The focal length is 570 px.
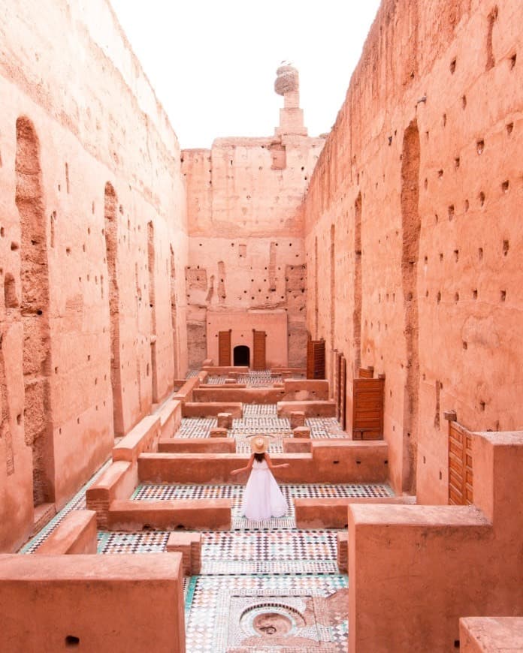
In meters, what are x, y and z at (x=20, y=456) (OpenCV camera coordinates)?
(-2.79, 1.51, 6.64)

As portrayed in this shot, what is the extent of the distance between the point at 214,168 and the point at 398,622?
19.3 meters

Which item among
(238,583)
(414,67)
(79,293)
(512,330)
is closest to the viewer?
(512,330)

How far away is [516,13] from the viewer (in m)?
4.45

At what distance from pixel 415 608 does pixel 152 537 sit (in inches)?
151

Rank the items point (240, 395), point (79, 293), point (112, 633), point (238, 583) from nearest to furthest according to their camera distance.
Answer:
1. point (112, 633)
2. point (238, 583)
3. point (79, 293)
4. point (240, 395)

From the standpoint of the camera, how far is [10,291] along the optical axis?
6586 mm

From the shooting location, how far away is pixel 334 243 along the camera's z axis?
1405cm

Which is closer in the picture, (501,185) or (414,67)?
(501,185)

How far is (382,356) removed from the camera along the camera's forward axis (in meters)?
8.88

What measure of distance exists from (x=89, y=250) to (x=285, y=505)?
5223 mm

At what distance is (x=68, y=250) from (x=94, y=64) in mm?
3687

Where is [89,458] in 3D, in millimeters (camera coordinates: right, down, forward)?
(-2716, 2089, 9039)

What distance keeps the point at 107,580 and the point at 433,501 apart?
13.5ft

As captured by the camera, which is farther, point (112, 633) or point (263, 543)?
point (263, 543)

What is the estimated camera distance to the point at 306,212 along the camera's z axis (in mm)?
20641

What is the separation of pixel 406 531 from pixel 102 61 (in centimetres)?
987

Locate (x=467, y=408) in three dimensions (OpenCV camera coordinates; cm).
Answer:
(197, 79, 551)

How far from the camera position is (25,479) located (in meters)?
6.70

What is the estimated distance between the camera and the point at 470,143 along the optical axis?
214 inches

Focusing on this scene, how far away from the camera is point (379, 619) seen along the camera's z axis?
3.73m

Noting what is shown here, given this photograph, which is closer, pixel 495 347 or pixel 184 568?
pixel 495 347

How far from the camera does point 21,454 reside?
666 centimetres
